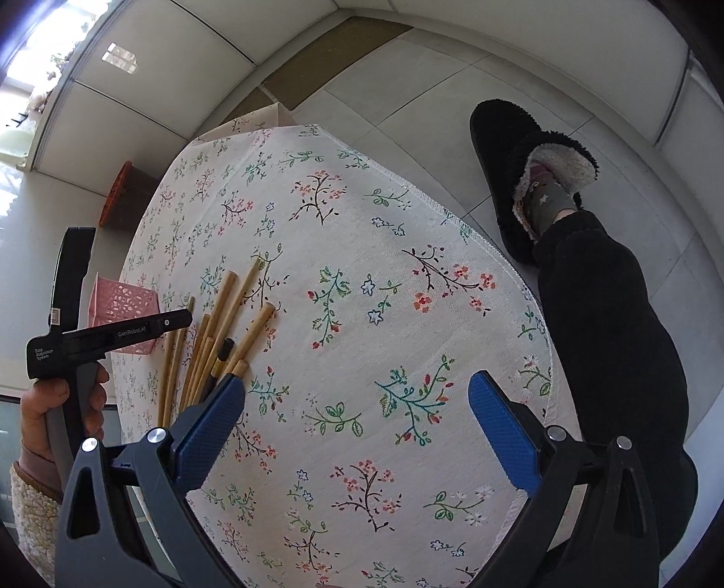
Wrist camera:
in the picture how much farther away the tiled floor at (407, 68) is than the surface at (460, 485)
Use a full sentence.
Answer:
The difference in camera distance, the tiled floor at (407, 68) minus the surface at (460, 485), is 386 millimetres.
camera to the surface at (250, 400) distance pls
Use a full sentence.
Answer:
In camera coordinates, the surface at (250, 400) has a depth of 201 millimetres.
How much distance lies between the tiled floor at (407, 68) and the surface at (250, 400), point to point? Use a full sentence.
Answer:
The Euclidean distance from the tiled floor at (407, 68) to the surface at (250, 400) measures 751 millimetres.
